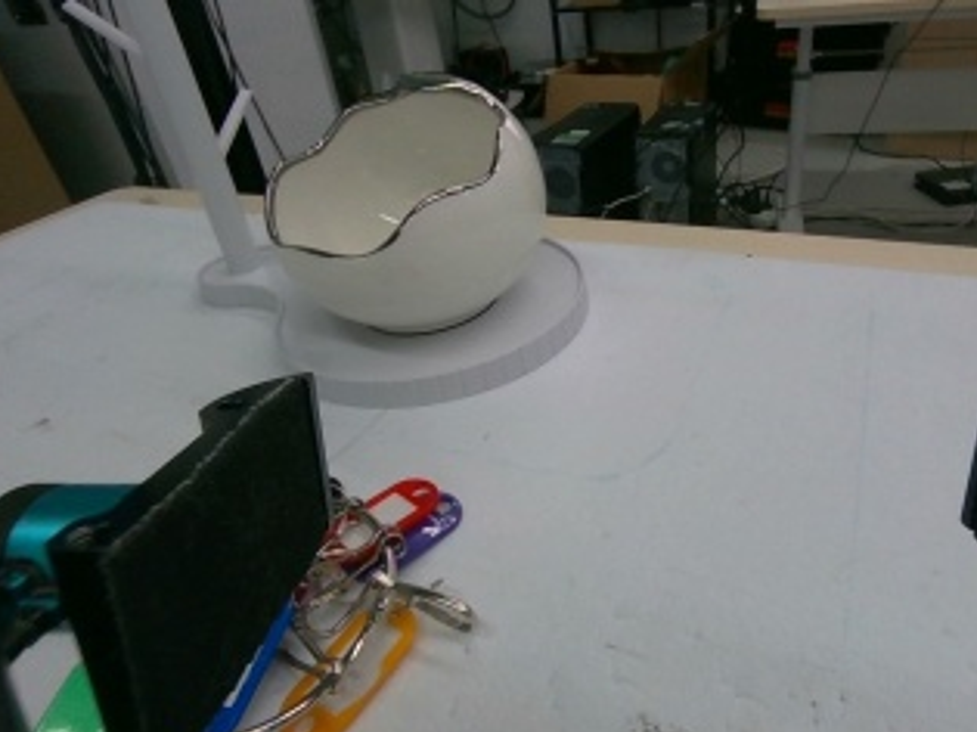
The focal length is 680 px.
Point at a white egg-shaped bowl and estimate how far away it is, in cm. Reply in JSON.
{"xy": [426, 134], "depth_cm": 35.5}
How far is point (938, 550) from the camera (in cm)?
21.6
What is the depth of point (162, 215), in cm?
55.9
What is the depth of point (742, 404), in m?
0.29
